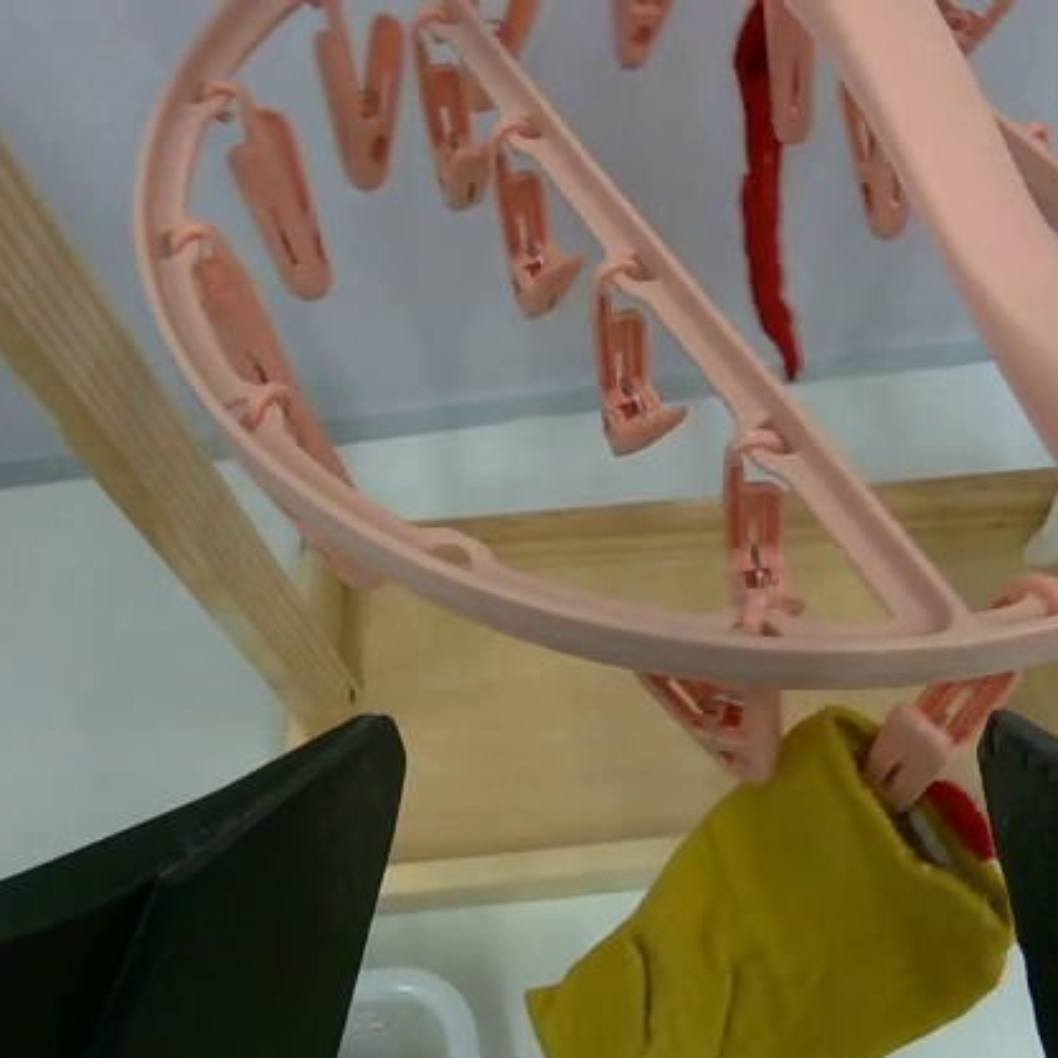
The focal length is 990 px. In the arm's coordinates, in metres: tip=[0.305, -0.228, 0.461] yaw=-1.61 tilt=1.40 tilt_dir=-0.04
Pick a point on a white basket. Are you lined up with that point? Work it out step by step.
White basket: pixel (412, 1051)
Where the gripper would land if lowered vertically: (671, 951)
Error right in the picture ≈ -0.125 m
Error up in the picture ≈ -0.001 m
Picture right, in the arm's axes = (cos(yaw), sin(yaw)) = (cos(-1.61), sin(-1.61)) = (-0.039, -0.999)
Picture up, in the arm's axes = (-sin(yaw), cos(yaw)) = (0.999, -0.039)
Move = error right × picture right + error up × picture up = -0.125 × (-0.039, -0.999) + (-0.001) × (0.999, -0.039) = (0.004, 0.125) m
Target = tip + move = (0.305, -0.228) + (0.004, 0.125) = (0.309, -0.103) m
Length of the move = √(0.004² + 0.125²) = 0.125 m
Lined up (within 0.02 m)? 0.125 ≥ 0.02, so no
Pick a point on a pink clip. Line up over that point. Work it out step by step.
Pink clip: pixel (265, 163)
Where the gripper would land if lowered vertically: (671, 951)
Error right in the picture ≈ -0.120 m
Error up in the picture ≈ 0.194 m
Picture right, in the arm's axes = (cos(yaw), sin(yaw)) = (cos(-1.61), sin(-1.61)) = (-0.039, -0.999)
Picture up, in the arm's axes = (-sin(yaw), cos(yaw)) = (0.999, -0.039)
Move = error right × picture right + error up × picture up = -0.120 × (-0.039, -0.999) + 0.194 × (0.999, -0.039) = (0.198, 0.112) m
Target = tip + move = (0.305, -0.228) + (0.198, 0.112) = (0.503, -0.116) m
Length of the move = √(0.198² + 0.112²) = 0.227 m
Lined up before moving (within 0.02 m)? 0.227 ≥ 0.02, so no
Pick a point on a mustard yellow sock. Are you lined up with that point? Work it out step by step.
Mustard yellow sock: pixel (795, 950)
Where the gripper would land if lowered vertically: (671, 951)
Error right in the picture ≈ 0.032 m
Error up in the picture ≈ -0.005 m
Picture right, in the arm's axes = (cos(yaw), sin(yaw)) = (cos(-1.61), sin(-1.61)) = (-0.039, -0.999)
Picture up, in the arm's axes = (-sin(yaw), cos(yaw)) = (0.999, -0.039)
Move = error right × picture right + error up × picture up = 0.032 × (-0.039, -0.999) + (-0.005) × (0.999, -0.039) = (-0.006, -0.032) m
Target = tip + move = (0.305, -0.228) + (-0.006, -0.032) = (0.299, -0.260) m
Length of the move = √((-0.006)² + (-0.032)²) = 0.033 m
Lined up (within 0.02 m)? 0.033 ≥ 0.02, so no
